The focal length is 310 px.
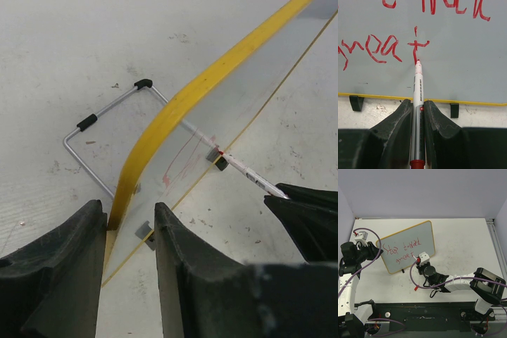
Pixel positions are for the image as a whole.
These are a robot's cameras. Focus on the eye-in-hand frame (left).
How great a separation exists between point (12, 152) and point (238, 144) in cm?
33.0

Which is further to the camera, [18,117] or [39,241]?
[18,117]

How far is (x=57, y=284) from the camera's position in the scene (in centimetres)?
6.4

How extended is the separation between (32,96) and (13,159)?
81mm

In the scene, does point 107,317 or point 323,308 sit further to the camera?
point 107,317

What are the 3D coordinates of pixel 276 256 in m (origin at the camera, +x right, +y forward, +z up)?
(0.158, 0.467, -0.129)

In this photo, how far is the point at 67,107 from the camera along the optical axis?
36.5 cm

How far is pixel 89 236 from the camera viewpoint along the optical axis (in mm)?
102

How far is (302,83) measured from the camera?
61.9cm

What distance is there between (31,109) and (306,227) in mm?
325

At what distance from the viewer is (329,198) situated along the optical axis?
0.313 metres

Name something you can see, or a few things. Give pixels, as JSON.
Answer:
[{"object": "bent wire stand", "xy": [87, 122]}]

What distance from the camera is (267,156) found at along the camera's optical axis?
1.692 feet

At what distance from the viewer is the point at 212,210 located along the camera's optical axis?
43.2 centimetres

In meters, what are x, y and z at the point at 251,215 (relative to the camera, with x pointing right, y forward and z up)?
(0.121, 0.465, -0.069)

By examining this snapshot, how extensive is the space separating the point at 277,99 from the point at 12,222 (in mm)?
482

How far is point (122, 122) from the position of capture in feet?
1.300

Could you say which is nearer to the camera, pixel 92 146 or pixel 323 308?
pixel 323 308
